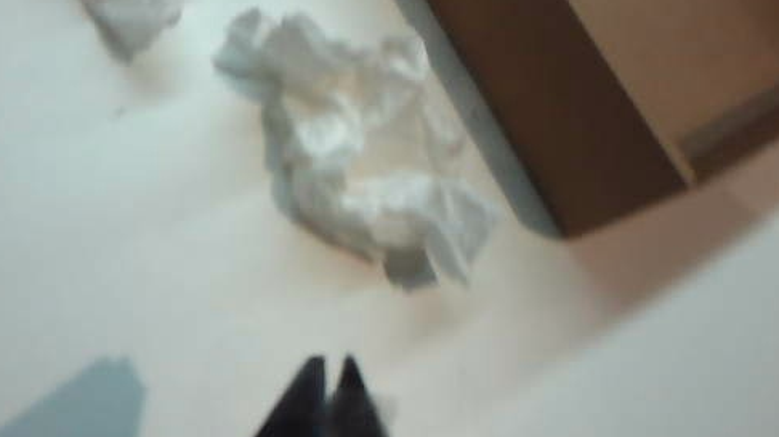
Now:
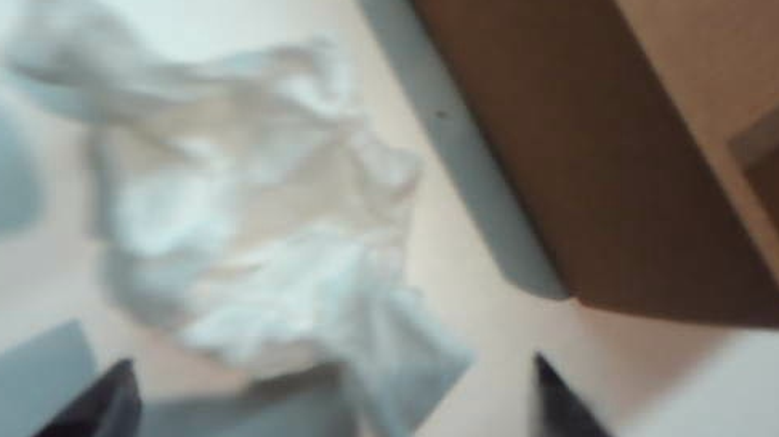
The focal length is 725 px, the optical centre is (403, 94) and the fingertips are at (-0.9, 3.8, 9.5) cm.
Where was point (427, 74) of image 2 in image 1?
[464, 89]
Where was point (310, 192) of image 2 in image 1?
[399, 144]
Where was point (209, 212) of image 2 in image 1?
[349, 135]
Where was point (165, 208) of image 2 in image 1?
[323, 134]
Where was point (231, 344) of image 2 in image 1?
[365, 211]
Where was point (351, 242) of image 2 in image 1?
[425, 175]
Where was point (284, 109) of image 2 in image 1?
[389, 79]
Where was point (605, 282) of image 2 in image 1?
[583, 210]
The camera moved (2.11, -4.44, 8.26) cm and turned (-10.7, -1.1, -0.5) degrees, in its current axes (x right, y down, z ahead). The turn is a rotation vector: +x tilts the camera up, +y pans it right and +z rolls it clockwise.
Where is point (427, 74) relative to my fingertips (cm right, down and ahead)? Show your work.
Same point in image 1: (464, 89)
Lens distortion: small
Without the rotation = (464, 89) rotated by (10.7, 1.1, 0.5) degrees = (480, -48)
Disparity in y = -48 - 74 = -122 px
Pixels from centre = -48 - 94 = -142 px
Depth = (focal length * move down - pixels from centre * move ahead) / disparity = (725 * (-4.44) - (-142) * 8.26) / (-122) = (-3219 - (-1172.92)) / (-122) = -2046.08 / (-122) = 16.8 cm
Right of the camera = (x - centre x) * depth / focal length = (427 - 403) * 16.8 / 725 = 0.6 cm
Down from the camera = (y - centre y) * depth / focal length = (74 - 94) * 16.8 / 725 = -0.5 cm
From the fingertips = (right, down, depth) - fingertips = (0.6, -0.5, 16.8) - (-0.9, 3.8, 9.5) = (1.5, -4.3, 7.3) cm
Between the fingers? no
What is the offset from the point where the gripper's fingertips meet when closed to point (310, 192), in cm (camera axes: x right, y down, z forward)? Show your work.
Same point in image 1: (399, 144)
Lens distortion: small
Without the rotation = (399, 144) rotated by (10.7, 1.1, 0.5) degrees = (413, 8)
Disparity in y = 8 - 192 = -184 px
Pixels from centre = 8 - 94 = -86 px
Depth = (focal length * move down - pixels from centre * move ahead) / disparity = (725 * (-4.44) - (-86) * 8.26) / (-184) = (-3219 - (-710.36)) / (-184) = -2508.64 / (-184) = 13.6 cm
Right of the camera = (x - centre x) * depth / focal length = (310 - 403) * 13.6 / 725 = -1.7 cm
Down from the camera = (y - centre y) * depth / focal length = (192 - 94) * 13.6 / 725 = 1.8 cm
From the fingertips = (right, down, depth) - fingertips = (-1.7, 1.8, 13.6) - (-0.9, 3.8, 9.5) = (-0.8, -2.0, 4.1) cm
Between the fingers? no
